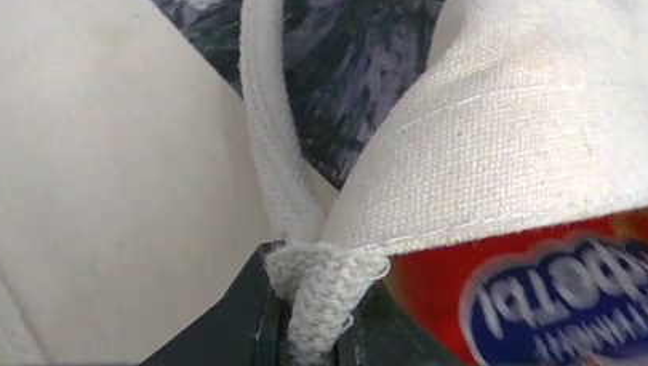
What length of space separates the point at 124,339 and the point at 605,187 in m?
0.17

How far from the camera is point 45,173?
9.52 inches

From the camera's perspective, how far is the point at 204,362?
0.272 ft

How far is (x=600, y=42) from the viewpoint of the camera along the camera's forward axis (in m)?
0.14

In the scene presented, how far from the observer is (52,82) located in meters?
0.25

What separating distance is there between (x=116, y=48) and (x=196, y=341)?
0.19m

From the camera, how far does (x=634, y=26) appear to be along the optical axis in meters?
0.15

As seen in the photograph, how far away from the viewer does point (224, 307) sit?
10.4 centimetres

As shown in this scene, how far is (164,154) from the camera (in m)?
0.24

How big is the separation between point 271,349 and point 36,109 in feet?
0.62

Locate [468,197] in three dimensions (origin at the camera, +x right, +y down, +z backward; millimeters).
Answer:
(23, 2, -110)

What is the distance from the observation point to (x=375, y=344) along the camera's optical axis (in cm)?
8.9

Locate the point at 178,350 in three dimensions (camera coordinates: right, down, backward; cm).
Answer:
(-1.9, 2.1, -8.8)

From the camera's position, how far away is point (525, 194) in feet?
0.37

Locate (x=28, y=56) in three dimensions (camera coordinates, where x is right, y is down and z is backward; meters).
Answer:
(-0.108, -0.046, -0.249)

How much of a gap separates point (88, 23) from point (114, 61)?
0.73 inches
